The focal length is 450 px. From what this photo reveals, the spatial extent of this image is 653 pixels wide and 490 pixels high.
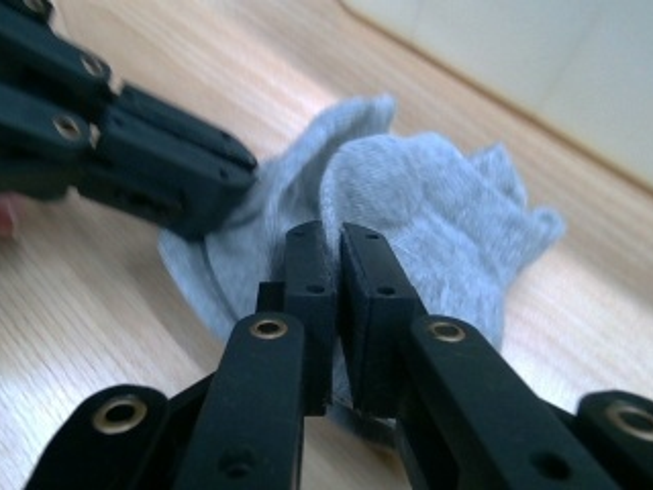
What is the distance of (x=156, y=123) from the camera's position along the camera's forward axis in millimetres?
108

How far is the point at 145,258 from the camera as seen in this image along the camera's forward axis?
135 mm

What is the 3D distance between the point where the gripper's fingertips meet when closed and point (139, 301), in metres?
0.06

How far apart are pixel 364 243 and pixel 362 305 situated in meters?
0.02

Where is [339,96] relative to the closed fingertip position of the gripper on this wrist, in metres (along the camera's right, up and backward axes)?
(0.004, 0.064, -0.062)

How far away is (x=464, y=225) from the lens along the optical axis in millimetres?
108

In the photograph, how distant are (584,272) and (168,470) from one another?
137 mm

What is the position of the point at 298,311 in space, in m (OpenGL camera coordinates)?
(-0.005, -0.011, -0.074)

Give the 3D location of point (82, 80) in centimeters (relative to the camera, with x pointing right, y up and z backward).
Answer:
(-5.9, 4.0, -10.3)

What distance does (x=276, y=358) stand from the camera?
61 millimetres

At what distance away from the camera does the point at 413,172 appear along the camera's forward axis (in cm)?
10.3

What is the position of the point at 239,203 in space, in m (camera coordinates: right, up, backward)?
(-0.021, 0.010, -0.107)

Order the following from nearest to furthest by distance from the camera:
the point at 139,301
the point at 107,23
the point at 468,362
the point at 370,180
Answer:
the point at 468,362 → the point at 370,180 → the point at 139,301 → the point at 107,23

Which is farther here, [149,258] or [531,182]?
[531,182]

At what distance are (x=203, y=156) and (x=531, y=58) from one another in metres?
0.12

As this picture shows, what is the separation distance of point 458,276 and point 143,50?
0.516 ft

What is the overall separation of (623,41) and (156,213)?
14.0 centimetres

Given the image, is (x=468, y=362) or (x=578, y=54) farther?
(x=578, y=54)

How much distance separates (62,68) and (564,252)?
15.3cm

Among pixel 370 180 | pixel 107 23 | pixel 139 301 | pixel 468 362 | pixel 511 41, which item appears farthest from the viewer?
pixel 107 23

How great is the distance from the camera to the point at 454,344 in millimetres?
66

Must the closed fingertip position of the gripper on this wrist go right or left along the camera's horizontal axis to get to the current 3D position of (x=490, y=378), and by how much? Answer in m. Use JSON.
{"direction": "right", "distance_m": 0.021}

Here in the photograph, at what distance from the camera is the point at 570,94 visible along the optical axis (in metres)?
0.15

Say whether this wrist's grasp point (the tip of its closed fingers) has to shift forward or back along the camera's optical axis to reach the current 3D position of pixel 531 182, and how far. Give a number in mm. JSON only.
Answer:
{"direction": "forward", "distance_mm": 48}

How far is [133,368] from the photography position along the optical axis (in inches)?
4.66

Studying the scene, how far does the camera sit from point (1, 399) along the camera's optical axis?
11.1 cm
